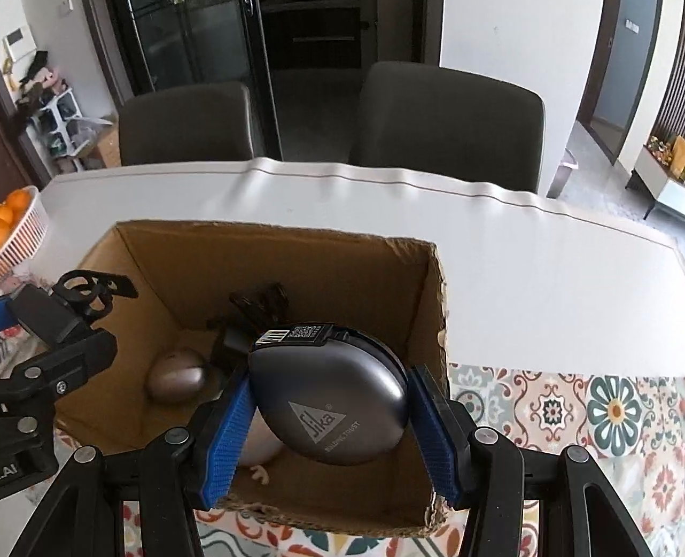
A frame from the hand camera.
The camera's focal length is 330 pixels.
- Which is closest to the camera between the patterned tile-print mat at 592,411 and the white table at 539,267?
- the patterned tile-print mat
- Quick one: depth of the rounded grey case at 331,395?
- approximately 9.6 cm
- What's the distance from my viewpoint to the point at 401,400?
- approximately 9.8 cm
- In this picture, how far from the camera is the point at 288,317?
- approximately 24.9 cm
